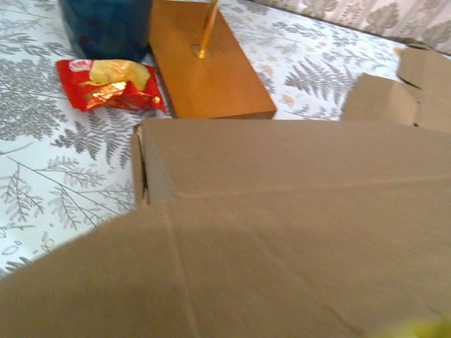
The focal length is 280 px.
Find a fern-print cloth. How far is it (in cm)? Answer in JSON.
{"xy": [66, 172], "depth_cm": 23.2}
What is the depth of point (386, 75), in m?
0.476
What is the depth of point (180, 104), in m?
0.283
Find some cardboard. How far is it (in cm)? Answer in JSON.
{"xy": [418, 102], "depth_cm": 43.6}
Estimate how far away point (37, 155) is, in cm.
23.3
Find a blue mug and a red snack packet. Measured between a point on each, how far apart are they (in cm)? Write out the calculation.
Blue mug: pixel (103, 28), depth ≈ 25.6 cm
Red snack packet: pixel (118, 84), depth ≈ 25.5 cm
Offset across the image ≈ 5.5 cm
Depth offset = 25.6 - 25.5 = 0.1 cm
Total distance = sqrt(offset across the image^2 + depth offset^2) = sqrt(5.5^2 + 0.1^2) = 5.5 cm
